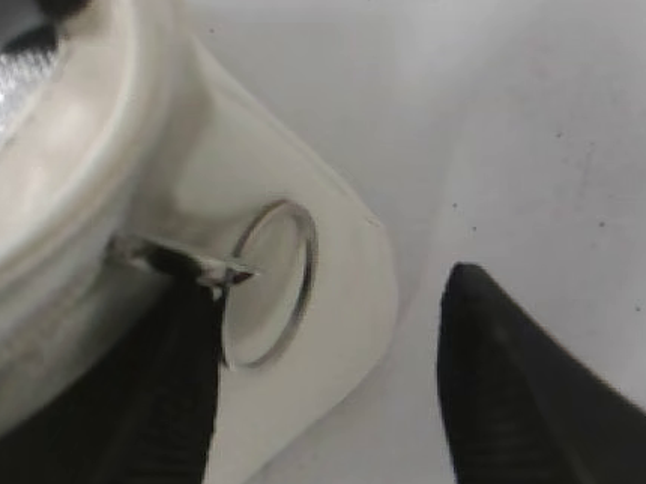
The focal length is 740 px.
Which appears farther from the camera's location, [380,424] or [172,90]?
[380,424]

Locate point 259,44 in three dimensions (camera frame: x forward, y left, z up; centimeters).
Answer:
(25.0, 2.2, 6.8)

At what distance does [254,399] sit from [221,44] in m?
0.141

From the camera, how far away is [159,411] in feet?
0.295

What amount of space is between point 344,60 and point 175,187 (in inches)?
6.05

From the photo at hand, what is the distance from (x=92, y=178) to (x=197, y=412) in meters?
0.045

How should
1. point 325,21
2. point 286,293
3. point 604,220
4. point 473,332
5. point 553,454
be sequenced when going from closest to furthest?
1. point 553,454
2. point 473,332
3. point 286,293
4. point 604,220
5. point 325,21

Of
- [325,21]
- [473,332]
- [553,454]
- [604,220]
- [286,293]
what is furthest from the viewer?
[325,21]

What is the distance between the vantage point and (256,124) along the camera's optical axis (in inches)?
4.40

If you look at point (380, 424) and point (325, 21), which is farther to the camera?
point (325, 21)

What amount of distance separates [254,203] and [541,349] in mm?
48

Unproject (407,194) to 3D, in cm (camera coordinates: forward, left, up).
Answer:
(21.6, -2.5, 1.4)

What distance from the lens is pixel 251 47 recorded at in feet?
0.820

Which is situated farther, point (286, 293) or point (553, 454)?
point (286, 293)

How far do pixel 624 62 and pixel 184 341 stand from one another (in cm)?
16.5

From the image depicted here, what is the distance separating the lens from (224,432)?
0.161m

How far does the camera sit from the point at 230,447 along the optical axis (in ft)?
0.560

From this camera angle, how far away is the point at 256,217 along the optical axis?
0.385 feet

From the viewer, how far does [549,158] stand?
206mm

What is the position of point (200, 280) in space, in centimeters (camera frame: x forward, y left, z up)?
(11.1, 1.8, -0.6)

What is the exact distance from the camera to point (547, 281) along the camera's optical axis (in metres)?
0.196

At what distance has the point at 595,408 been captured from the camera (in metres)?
0.081

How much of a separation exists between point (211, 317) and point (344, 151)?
11.9cm
